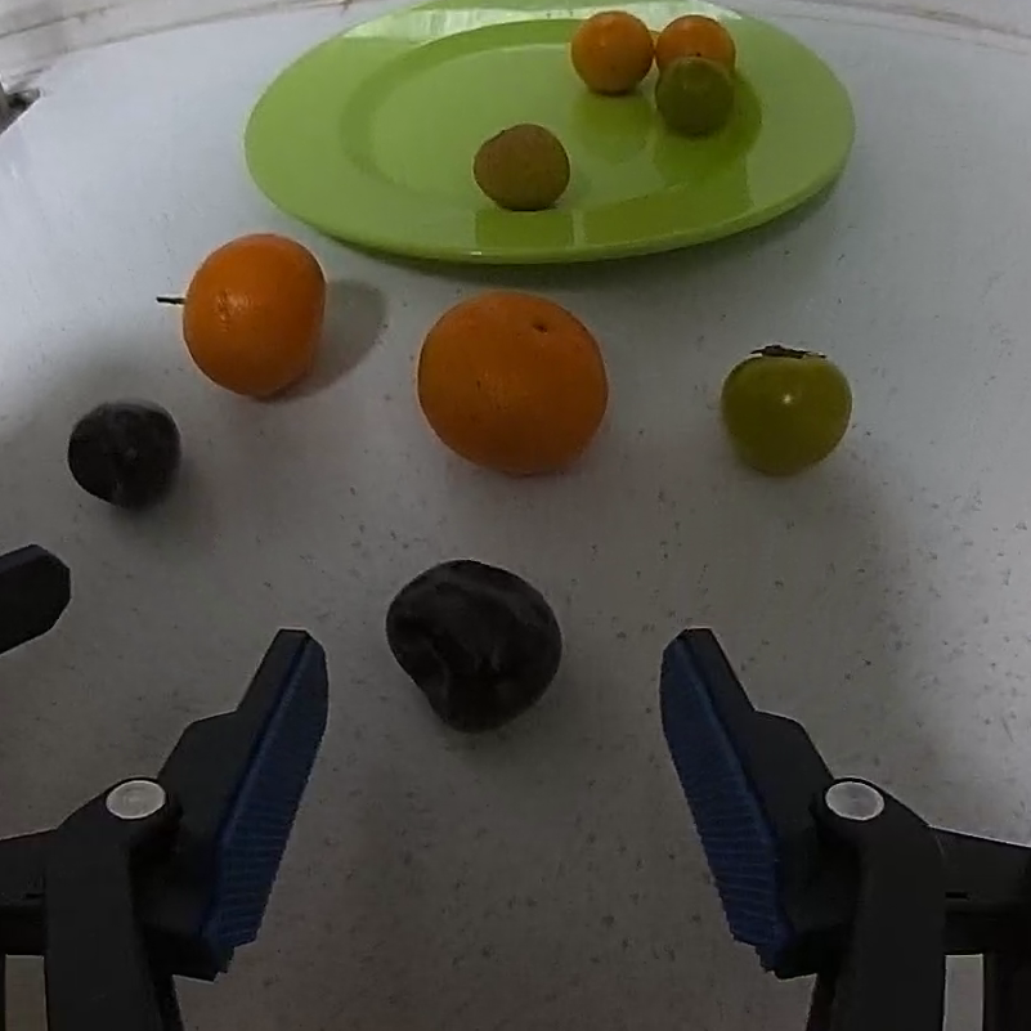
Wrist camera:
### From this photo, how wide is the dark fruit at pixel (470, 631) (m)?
0.026

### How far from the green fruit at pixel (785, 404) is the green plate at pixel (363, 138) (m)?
0.188

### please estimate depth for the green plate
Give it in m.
0.273

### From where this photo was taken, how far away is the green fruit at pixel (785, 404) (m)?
0.158

